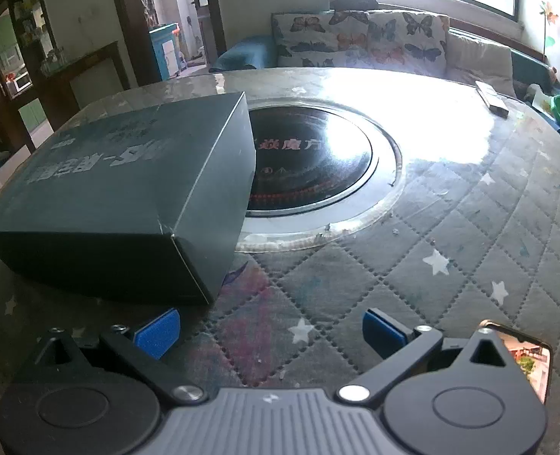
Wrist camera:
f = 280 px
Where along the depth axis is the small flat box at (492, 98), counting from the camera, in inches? Close to 16.8 inches.
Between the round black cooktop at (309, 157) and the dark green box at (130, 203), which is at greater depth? The round black cooktop sits farther back.
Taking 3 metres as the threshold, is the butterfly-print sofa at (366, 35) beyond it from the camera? no
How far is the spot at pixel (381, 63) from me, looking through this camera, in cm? Maybe 149.1 centimetres.
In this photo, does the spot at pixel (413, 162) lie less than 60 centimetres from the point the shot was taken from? yes
